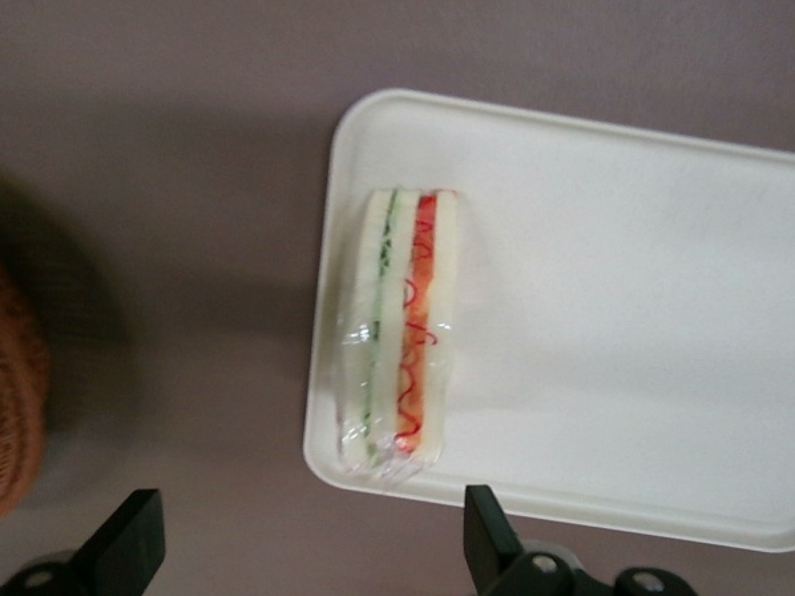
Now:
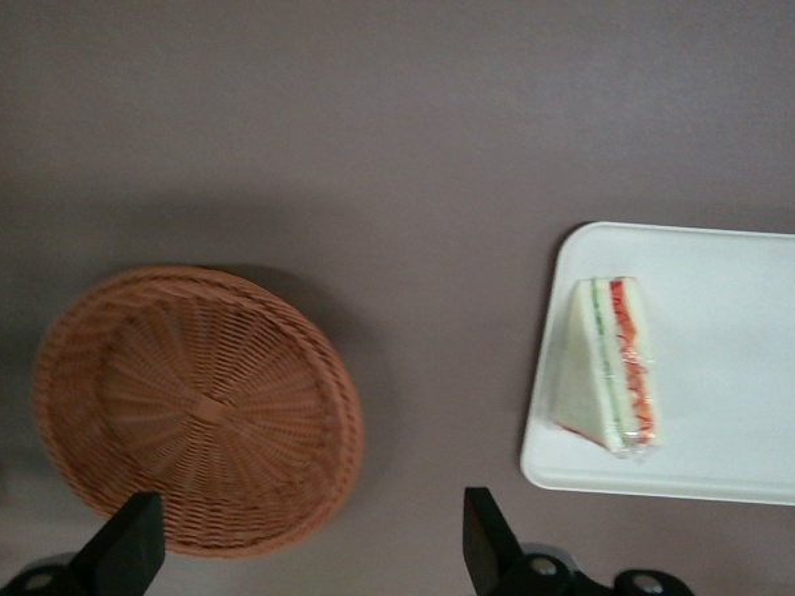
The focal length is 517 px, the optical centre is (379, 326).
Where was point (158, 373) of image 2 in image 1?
out of view
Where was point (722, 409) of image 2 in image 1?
[586, 402]
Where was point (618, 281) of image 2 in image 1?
[432, 196]
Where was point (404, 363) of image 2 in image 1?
[129, 295]
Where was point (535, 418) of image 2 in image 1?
[316, 389]
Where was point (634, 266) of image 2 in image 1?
[460, 173]
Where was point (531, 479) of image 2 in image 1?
[316, 471]
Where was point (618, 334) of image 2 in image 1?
[407, 278]
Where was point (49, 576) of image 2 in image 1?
on the gripper
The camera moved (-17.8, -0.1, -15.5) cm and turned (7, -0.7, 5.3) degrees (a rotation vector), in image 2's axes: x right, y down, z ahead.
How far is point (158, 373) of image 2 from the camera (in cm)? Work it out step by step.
Match in image 1: out of view, so can't triangulate
Estimated depth ≈ 48.1 cm
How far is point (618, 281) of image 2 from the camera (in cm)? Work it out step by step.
Match in image 1: (432, 196)
Lens distortion: small
Without the rotation = (432, 196) rotated by (-7, 0.7, -5.3) degrees = (428, 257)
Shift in x = 428 - 618 = -190 px
Pixels from centre = 428 - 379 = 49 px
Depth = (focal length · move right - pixels from centre · move ahead) / shift = (517 · (-17.8) - 49 · (-15.5)) / (-190) = (-9202.6 - (-759.5)) / (-190) = -8443.1 / (-190) = 44.4 cm
